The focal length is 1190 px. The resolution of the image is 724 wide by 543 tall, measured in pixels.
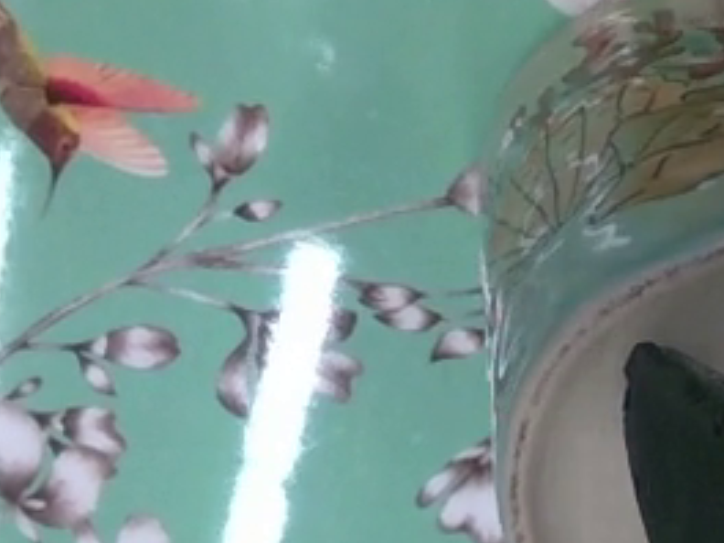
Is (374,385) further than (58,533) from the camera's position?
No

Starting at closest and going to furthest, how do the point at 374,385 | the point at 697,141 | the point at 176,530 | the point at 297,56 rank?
the point at 697,141 → the point at 297,56 → the point at 374,385 → the point at 176,530

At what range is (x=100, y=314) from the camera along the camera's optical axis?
1.036 ft

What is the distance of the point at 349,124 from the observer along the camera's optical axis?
28.7 centimetres

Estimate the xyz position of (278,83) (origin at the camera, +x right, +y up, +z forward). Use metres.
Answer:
(-0.021, 0.045, 0.286)

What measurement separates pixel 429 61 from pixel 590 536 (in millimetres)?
144

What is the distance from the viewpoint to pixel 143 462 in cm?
33.1

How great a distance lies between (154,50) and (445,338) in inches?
4.00

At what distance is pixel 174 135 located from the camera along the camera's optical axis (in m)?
0.295

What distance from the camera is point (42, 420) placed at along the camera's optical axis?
331mm

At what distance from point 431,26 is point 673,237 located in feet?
0.437

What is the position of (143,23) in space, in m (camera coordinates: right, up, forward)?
(-0.053, 0.060, 0.286)

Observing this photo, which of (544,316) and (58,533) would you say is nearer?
(544,316)

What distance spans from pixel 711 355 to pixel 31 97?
19.9 centimetres

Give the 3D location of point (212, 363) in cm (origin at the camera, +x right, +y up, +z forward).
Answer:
(-4.0, -2.4, 31.6)

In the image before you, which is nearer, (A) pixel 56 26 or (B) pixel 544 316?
(B) pixel 544 316

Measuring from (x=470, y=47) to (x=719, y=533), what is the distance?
6.86 inches

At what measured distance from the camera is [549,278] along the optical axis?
0.560 ft

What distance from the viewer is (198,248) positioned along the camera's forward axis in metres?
0.305

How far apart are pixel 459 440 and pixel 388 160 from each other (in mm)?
77

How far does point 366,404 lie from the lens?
313mm

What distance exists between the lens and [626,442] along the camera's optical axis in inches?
6.04

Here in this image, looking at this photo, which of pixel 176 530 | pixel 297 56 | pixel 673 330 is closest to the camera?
pixel 673 330
